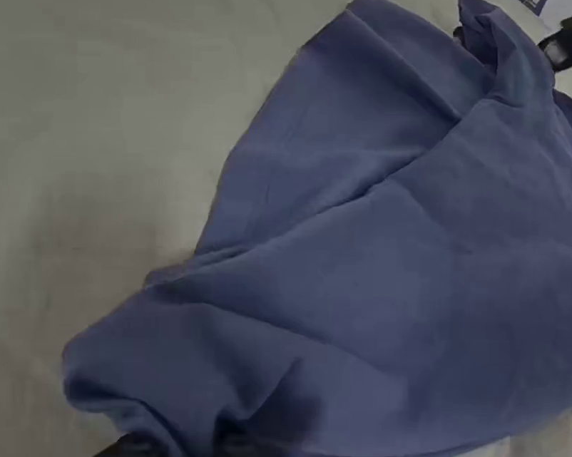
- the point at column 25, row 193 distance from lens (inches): 5
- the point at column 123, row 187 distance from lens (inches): 5
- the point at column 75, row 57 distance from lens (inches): 6
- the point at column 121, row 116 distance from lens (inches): 6
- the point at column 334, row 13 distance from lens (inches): 11
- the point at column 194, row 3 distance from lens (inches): 8
